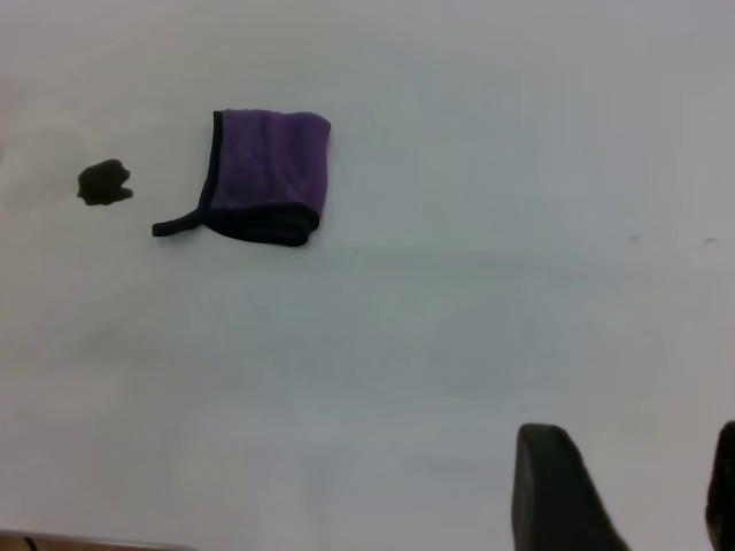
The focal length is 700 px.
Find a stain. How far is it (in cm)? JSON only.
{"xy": [103, 183], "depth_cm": 58.7}
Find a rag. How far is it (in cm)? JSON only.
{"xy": [265, 176], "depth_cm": 56.0}
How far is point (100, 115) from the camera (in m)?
0.625
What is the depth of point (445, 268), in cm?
54.2
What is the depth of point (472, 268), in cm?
54.2
